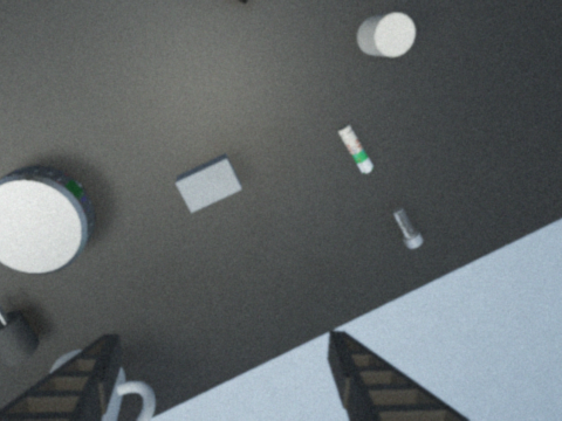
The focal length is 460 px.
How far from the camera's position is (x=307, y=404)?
5.051 feet

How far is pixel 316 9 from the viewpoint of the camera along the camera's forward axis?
359 millimetres

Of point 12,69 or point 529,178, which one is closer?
point 12,69

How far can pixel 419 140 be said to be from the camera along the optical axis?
408 millimetres

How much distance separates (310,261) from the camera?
432 mm

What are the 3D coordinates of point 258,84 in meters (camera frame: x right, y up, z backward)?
(-0.018, 0.101, -0.371)

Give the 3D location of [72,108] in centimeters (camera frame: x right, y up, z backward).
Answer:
(-16.5, 8.1, -35.5)

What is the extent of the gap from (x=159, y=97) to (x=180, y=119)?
0.078 feet

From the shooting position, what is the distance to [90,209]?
0.370 meters

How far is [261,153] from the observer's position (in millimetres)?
391

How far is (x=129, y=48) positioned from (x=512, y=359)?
1.644m

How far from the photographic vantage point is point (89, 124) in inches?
14.22

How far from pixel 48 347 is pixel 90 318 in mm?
52

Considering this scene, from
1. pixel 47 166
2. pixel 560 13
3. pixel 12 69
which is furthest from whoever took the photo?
pixel 560 13

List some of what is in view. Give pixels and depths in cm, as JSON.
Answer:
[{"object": "charger", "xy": [11, 336], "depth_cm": 38.0}, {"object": "block", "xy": [208, 183], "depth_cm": 37.0}, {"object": "cylinder", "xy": [386, 34], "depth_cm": 33.2}, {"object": "bolt", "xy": [408, 229], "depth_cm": 42.2}, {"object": "can", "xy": [35, 220], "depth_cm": 34.6}, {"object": "battery", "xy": [355, 149], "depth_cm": 39.1}]

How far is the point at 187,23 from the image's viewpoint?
34.8 cm

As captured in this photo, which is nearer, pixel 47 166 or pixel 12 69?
pixel 12 69

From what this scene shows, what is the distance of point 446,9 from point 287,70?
0.434 feet
